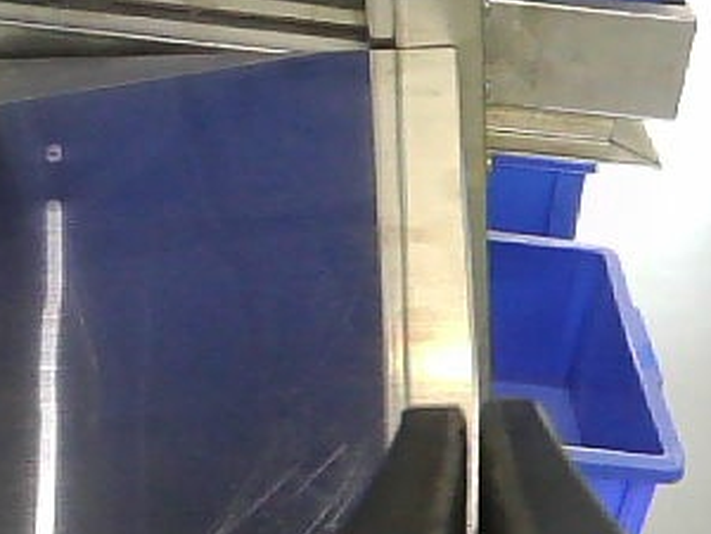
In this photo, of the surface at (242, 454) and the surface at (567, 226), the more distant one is the surface at (567, 226).
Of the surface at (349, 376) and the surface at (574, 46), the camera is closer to the surface at (349, 376).
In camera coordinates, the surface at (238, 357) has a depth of 40.1 cm.
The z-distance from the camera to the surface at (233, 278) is 44.4 cm.
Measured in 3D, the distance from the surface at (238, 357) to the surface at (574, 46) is 38.3 cm.
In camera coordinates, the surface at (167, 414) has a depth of 37.6 cm.
